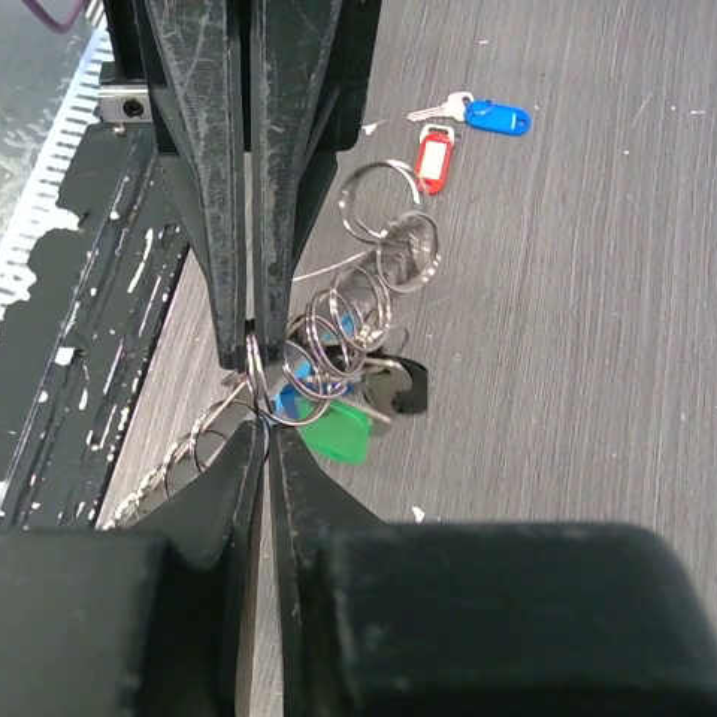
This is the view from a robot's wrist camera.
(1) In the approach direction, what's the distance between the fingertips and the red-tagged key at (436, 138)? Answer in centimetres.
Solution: 32.0 centimetres in the pointing direction.
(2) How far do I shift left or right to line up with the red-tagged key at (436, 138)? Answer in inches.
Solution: 4.8 inches to the right, more or less.
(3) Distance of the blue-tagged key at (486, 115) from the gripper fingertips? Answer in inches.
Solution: That's about 15.1 inches.
